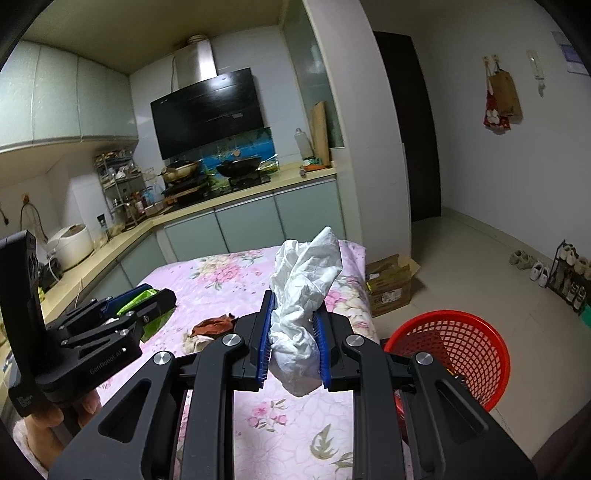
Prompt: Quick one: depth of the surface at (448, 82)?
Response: 132.7 cm.

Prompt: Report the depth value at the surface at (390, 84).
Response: 161.7 cm.

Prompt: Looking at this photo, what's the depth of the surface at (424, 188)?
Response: 204.3 cm.

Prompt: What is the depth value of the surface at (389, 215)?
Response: 113.8 cm.

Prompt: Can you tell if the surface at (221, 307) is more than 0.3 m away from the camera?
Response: Yep.

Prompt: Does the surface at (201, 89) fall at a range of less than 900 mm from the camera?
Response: Nope.

